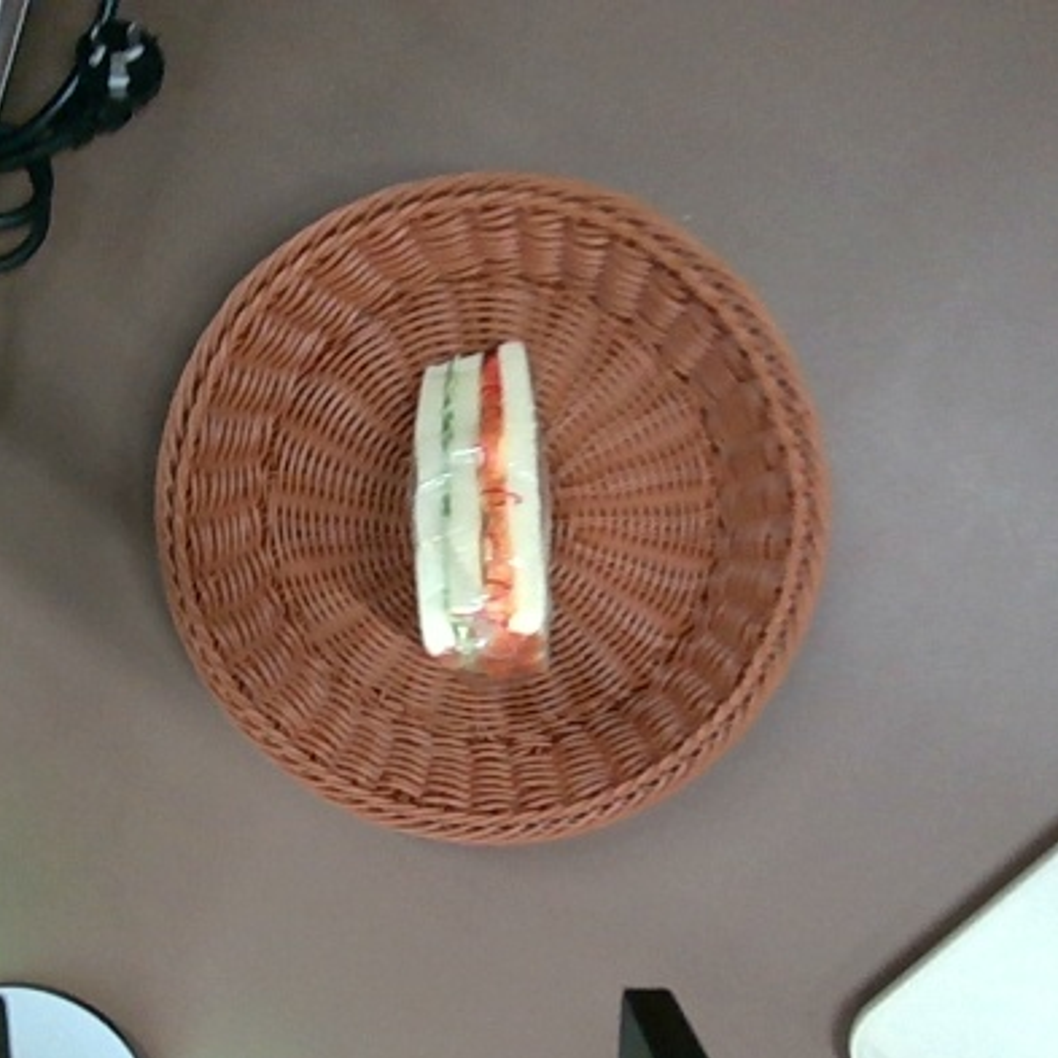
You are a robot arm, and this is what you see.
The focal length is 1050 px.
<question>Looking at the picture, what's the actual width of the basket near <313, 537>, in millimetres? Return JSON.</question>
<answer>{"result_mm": 293}</answer>
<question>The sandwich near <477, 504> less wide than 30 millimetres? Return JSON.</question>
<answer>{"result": false}</answer>
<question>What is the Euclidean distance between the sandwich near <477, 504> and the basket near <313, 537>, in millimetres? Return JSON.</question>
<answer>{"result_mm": 118}</answer>
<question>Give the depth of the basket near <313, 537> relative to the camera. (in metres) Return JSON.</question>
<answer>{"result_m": 0.508}</answer>
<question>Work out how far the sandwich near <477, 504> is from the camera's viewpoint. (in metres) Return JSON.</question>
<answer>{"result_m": 0.419}</answer>
